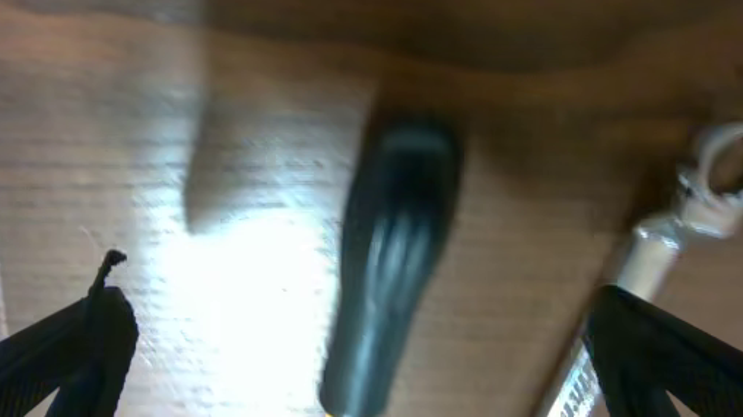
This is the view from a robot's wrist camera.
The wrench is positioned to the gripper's right.
